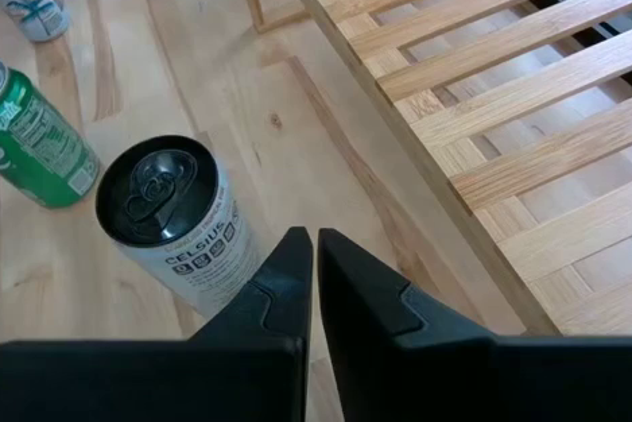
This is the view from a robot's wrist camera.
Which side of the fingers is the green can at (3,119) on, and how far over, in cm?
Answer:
left 19.8
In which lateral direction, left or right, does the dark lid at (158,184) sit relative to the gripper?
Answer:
left
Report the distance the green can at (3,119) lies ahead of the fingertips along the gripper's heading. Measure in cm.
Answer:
19.0
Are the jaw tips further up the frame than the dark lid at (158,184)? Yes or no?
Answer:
no
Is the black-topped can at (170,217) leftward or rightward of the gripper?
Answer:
left
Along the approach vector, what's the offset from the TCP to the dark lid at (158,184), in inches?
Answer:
3.2
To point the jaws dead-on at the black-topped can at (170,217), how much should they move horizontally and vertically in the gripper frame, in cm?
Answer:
left 5.6 / down 2.4
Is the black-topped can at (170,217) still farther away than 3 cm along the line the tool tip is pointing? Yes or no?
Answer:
yes
